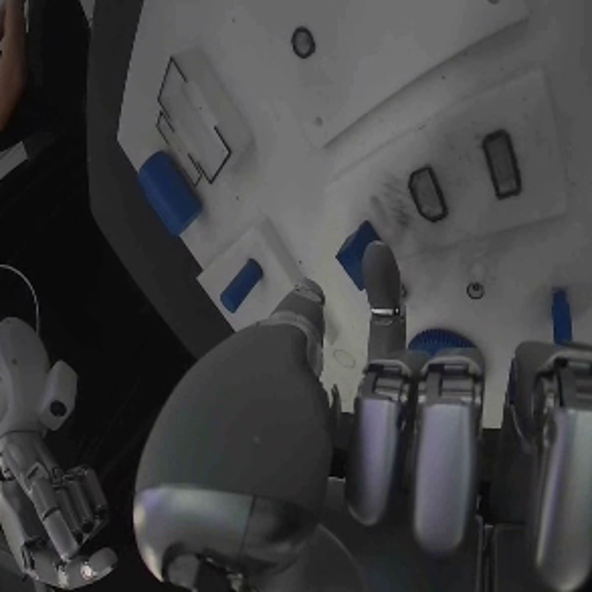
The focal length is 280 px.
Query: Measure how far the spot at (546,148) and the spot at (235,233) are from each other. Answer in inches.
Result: ~8.9in
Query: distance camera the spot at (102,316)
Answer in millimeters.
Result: ~1126mm
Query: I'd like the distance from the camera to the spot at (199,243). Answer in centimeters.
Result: ~29.0cm
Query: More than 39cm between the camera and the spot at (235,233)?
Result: nope
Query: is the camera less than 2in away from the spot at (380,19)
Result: nope
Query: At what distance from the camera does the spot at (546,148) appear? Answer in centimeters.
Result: ~7.2cm
